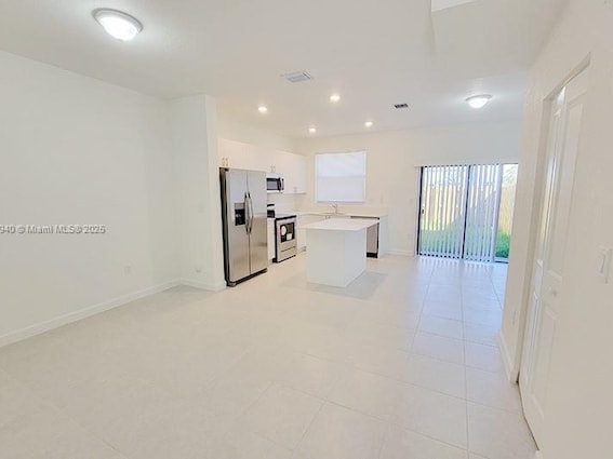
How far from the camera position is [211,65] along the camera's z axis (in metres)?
2.91

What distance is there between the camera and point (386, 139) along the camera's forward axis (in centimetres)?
623

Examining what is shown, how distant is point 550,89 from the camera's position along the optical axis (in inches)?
72.3

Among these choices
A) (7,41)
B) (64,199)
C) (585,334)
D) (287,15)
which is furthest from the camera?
(64,199)

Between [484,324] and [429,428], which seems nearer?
[429,428]

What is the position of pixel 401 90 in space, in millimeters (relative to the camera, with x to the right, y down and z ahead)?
(1217, -1780, 3611)

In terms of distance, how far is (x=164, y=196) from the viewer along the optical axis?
13.7 ft

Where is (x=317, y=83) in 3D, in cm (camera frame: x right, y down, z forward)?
(13, -173, 336)

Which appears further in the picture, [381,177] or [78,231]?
[381,177]

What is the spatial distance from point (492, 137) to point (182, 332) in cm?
608

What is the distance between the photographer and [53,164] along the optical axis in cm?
303

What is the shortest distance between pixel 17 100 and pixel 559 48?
4449 mm

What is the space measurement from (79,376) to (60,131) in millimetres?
2478

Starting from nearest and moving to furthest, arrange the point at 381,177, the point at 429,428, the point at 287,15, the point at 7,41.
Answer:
1. the point at 429,428
2. the point at 287,15
3. the point at 7,41
4. the point at 381,177

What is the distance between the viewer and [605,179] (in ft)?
3.45

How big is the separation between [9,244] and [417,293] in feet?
15.4

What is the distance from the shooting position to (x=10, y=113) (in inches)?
107

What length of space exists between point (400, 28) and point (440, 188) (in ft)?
14.5

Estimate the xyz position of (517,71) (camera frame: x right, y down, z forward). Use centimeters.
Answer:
(212, -158, 282)

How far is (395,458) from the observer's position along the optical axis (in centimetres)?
156

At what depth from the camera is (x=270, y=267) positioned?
542cm

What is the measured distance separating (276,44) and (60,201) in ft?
9.16

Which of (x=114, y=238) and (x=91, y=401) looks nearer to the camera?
(x=91, y=401)
